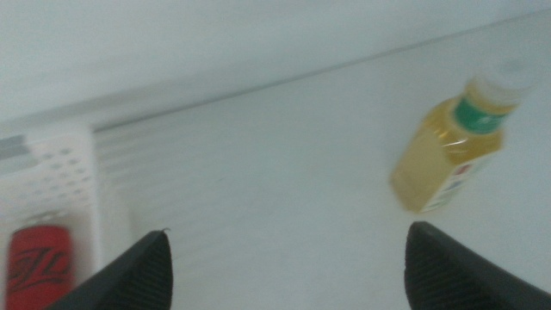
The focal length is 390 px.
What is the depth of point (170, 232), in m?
0.431
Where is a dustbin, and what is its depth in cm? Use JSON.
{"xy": [59, 172], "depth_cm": 35.3}
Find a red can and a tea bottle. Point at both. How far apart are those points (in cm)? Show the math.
Red can: pixel (39, 267), depth ≈ 33.9 cm
Tea bottle: pixel (452, 151), depth ≈ 33.8 cm
Difference in the image plane ≈ 37.2 cm
Depth difference = 33.9 - 33.8 = 0.1 cm
Distance = sqrt(difference in the image plane^2 + depth difference^2) = sqrt(37.2^2 + 0.1^2) = 37.2 cm
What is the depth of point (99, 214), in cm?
28.6
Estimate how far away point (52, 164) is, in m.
0.343
